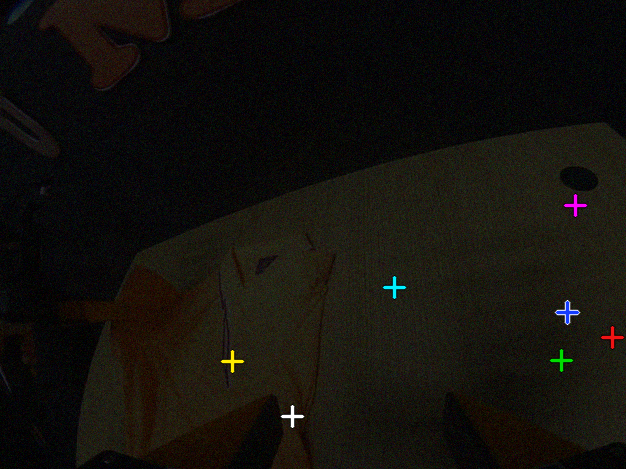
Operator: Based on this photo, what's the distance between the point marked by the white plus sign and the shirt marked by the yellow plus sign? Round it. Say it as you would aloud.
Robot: Five inches
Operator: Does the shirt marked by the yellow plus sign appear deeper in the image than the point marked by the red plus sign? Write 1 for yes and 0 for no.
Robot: 1
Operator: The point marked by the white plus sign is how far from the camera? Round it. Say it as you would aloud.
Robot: Eleven inches
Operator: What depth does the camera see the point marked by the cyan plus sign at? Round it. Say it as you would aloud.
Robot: Fourteen inches
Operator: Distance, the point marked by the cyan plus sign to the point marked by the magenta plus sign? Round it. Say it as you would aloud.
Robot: Ten inches
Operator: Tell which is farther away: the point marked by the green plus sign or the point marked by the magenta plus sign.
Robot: The point marked by the magenta plus sign
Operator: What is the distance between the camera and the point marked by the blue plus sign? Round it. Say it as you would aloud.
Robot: Nine inches
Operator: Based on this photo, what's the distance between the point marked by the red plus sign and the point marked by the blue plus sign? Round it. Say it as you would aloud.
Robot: Two inches
